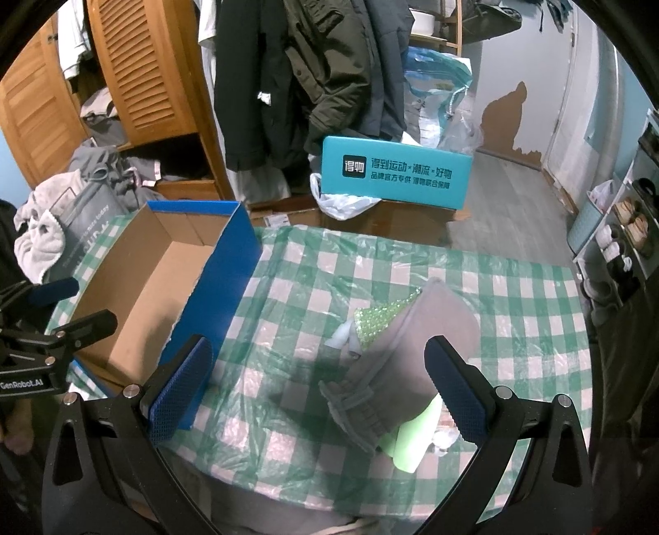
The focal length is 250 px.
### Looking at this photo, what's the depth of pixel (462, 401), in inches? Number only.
2.7

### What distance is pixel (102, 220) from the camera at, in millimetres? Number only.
538

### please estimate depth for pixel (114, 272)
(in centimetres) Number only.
33.1

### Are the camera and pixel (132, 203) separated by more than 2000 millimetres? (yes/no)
No

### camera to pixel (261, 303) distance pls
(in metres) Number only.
0.353

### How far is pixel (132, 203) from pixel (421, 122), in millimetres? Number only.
1038

